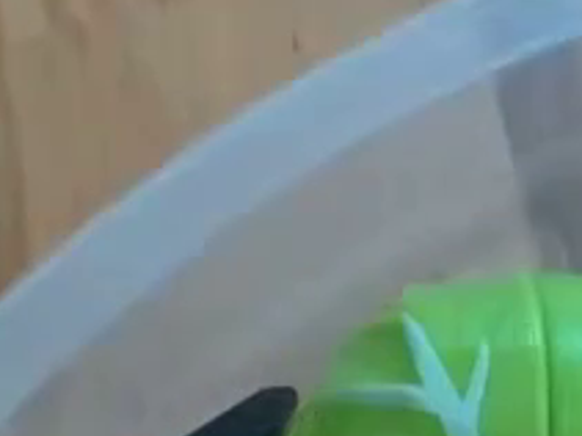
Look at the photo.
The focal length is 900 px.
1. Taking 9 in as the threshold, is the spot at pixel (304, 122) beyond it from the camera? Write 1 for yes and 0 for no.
0
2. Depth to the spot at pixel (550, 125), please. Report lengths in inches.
That's 5.6 in.
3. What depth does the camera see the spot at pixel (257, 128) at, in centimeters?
About 15.7 cm.
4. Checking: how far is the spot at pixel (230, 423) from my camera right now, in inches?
Roughly 3.8 in from the viewpoint.
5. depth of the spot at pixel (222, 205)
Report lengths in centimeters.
Estimated at 15.6 cm.
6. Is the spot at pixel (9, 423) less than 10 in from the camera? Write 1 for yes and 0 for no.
1
